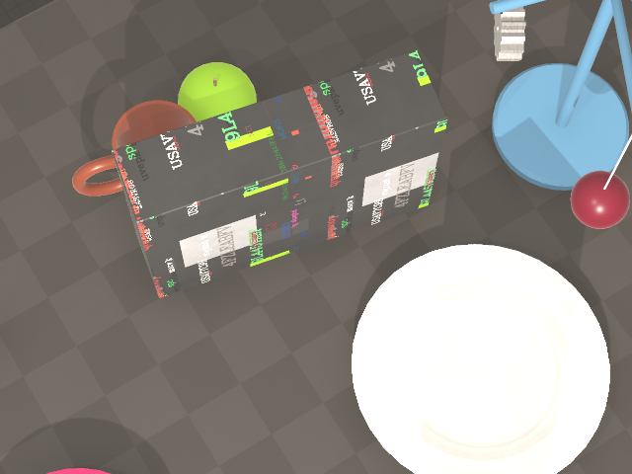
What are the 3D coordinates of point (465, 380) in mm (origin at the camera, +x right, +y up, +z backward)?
(113, -108, -1060)

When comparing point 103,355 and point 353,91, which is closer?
point 353,91

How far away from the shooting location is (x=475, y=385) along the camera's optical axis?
1059 mm

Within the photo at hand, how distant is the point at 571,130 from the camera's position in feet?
3.69

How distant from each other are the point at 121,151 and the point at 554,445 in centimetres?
38.1

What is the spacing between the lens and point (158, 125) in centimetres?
109.5

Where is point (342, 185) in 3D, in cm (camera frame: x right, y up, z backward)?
(1.9, 3.7, -100.8)

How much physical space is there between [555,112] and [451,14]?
0.411 feet

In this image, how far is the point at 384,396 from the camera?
3.436 ft

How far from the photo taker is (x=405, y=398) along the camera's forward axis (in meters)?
1.05

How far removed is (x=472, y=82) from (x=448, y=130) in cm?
4.9

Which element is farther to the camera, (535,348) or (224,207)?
(535,348)

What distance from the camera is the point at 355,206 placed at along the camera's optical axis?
105.8 cm

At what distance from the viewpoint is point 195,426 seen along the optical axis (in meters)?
1.05

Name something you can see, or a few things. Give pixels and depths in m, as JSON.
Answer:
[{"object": "box", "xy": [283, 172], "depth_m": 0.951}, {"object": "plate", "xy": [480, 364], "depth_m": 1.065}]

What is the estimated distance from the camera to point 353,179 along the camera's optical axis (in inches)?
39.59

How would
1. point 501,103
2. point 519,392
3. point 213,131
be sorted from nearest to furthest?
1. point 213,131
2. point 519,392
3. point 501,103

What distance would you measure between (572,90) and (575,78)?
0.02 meters
